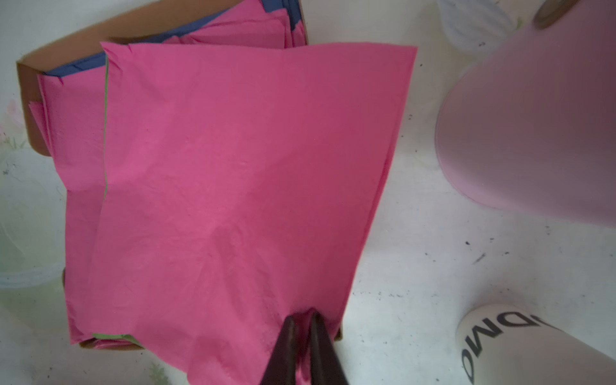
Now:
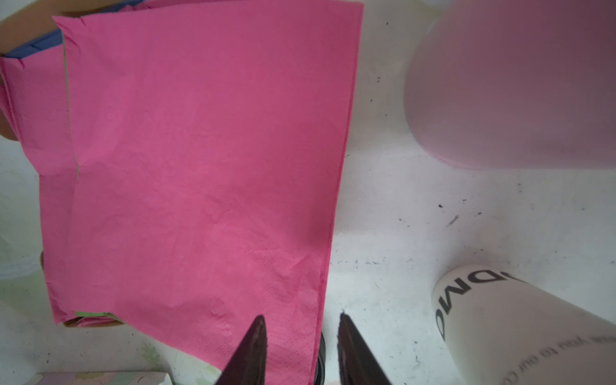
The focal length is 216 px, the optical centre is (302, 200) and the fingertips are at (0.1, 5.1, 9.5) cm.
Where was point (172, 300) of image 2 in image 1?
[193, 328]
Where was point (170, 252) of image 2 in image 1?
[197, 277]
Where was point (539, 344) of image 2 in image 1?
out of view
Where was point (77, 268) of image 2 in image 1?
[100, 287]
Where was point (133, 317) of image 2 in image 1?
[153, 342]
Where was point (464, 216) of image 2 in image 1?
[491, 254]
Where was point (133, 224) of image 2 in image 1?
[161, 247]
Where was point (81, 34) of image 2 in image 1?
[126, 59]
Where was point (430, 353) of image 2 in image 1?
out of view
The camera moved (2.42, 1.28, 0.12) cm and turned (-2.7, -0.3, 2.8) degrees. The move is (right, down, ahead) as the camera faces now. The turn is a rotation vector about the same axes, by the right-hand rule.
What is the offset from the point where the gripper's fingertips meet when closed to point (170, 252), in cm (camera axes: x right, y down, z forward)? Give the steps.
In image 1: (197, 277)
Lens distortion: small
With the camera's turn undone = (197, 277) rotated by (2.7, 0.3, -2.8) degrees = (204, 270)
Disparity in x = 204 - 170 = 34 px
Pixels from centre = 204 - 302 = -98 px
Depth = (focal length · move right - pixels from centre · move ahead) / disparity = (216 · 2.42 - (-98) · 0.12) / 34 = (522.72 - (-11.76)) / 34 = 534.48 / 34 = 15.7 cm
Right of the camera ≈ -9.6 cm
Down from the camera ≈ 3.5 cm
From the fingertips = (right, down, depth) - fingertips = (-9.6, 3.5, 15.7) - (0.1, 5.1, 9.5) = (-9.7, -1.6, 6.2) cm
Between the fingers? no
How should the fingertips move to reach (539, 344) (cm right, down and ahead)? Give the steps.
In image 1: out of view, so can't triangulate
Estimated depth ≈ 8.9 cm
Right of the camera ≈ 9.9 cm
Down from the camera ≈ 5.5 cm
From the fingertips = (right, down, depth) - fingertips = (9.9, 5.5, 8.9) - (0.1, 5.1, 9.5) = (9.8, 0.4, -0.6) cm
Between the fingers? no
